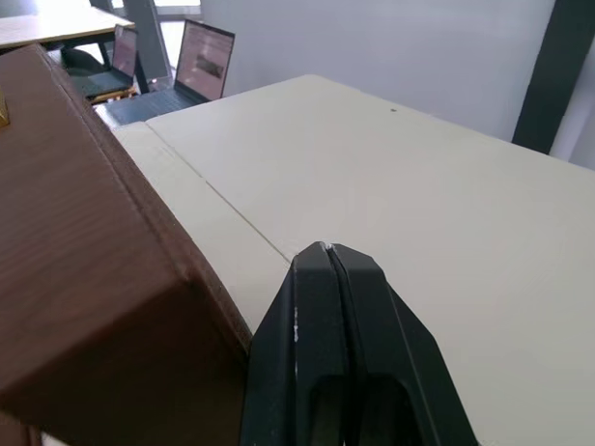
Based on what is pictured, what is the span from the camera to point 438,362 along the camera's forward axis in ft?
0.21

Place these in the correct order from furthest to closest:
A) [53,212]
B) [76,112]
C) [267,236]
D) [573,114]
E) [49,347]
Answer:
[573,114], [267,236], [76,112], [53,212], [49,347]

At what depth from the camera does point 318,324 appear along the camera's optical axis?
6.4 centimetres

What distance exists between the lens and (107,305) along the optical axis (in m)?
0.06

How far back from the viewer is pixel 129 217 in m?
0.07

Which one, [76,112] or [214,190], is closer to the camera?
[76,112]

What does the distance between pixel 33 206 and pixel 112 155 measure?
2.2cm

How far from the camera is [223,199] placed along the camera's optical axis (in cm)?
46.5

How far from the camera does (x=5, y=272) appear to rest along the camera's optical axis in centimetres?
6.9

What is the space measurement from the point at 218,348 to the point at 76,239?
1.33 inches

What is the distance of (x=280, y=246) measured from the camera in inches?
15.09

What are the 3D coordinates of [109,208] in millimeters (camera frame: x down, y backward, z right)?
(-3, -77, -38)

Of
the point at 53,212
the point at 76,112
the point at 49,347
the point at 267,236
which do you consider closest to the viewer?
the point at 49,347

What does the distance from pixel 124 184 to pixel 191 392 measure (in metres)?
0.04

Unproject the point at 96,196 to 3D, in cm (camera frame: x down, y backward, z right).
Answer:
(-0.6, -8.0, -4.3)

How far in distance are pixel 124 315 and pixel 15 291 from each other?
0.02 meters

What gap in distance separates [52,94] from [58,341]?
10.2cm

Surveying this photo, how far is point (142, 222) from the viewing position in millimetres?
72

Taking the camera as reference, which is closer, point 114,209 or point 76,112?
point 114,209

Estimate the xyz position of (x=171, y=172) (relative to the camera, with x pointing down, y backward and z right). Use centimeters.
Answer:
(-7.1, -52.9, -17.6)

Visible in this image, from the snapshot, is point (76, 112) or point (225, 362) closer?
point (225, 362)

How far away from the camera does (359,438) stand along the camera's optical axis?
64 mm

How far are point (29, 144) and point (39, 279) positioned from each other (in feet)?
0.18
